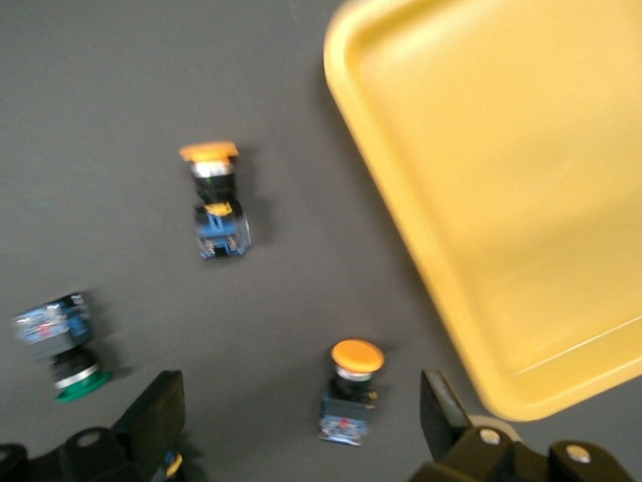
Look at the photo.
> Which has the larger distance to the camera, point (523,383) or point (479,32)?
point (523,383)
> How far is point (417,402) from where the picture was taken, in centimetres? Round it. Number only.
35
> How much depth separates point (98,465) from point (467,273), in centimetres? Round it. Number only.
23
